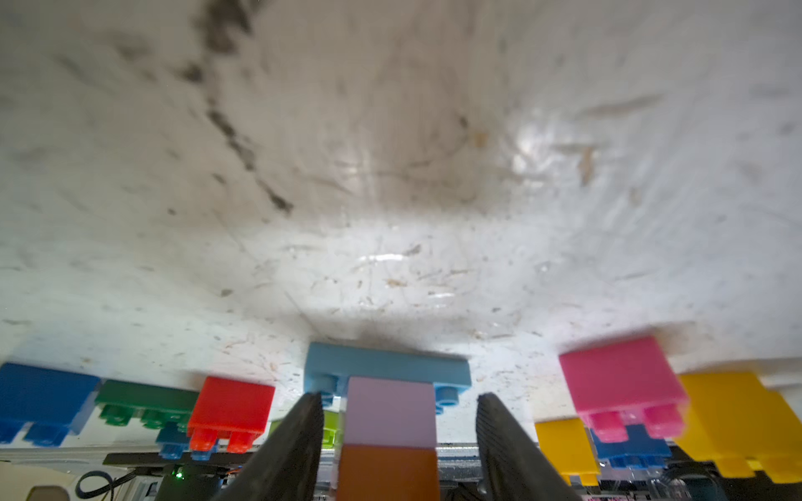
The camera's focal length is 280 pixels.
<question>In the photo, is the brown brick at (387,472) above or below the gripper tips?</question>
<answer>below</answer>
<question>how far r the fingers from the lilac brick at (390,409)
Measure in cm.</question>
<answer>0.3</answer>
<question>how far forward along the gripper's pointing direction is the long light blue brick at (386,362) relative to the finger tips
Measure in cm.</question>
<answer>1.2</answer>
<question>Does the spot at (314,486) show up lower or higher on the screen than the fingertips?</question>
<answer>lower</answer>
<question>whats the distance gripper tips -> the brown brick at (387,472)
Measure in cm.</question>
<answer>1.7</answer>
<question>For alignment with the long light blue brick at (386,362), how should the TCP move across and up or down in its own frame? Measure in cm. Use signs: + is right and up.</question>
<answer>(-0.5, 0.7)</answer>
